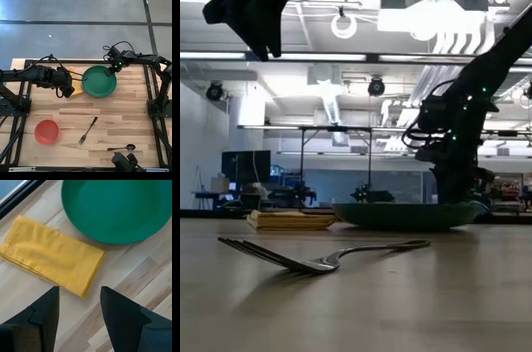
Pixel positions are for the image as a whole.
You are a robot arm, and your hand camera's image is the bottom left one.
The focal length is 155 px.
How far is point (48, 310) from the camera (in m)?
0.070
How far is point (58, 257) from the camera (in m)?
0.351
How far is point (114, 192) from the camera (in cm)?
35.4
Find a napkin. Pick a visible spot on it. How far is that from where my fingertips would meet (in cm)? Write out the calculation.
Where the fingertips would meet: at (83, 294), depth ≈ 11.0 cm
Napkin: at (52, 262), depth ≈ 35.1 cm
Ahead = object depth − fingertip depth = 35.1 − 11.0 = 24.1 cm
Right of the fingertips ≈ -4.7 cm
Down from the fingertips ≈ -3.0 cm
Total distance = √(ahead² + right² + down²) = √(24.1² + (-4.7)² + (-3.0)²) = 24.7 cm
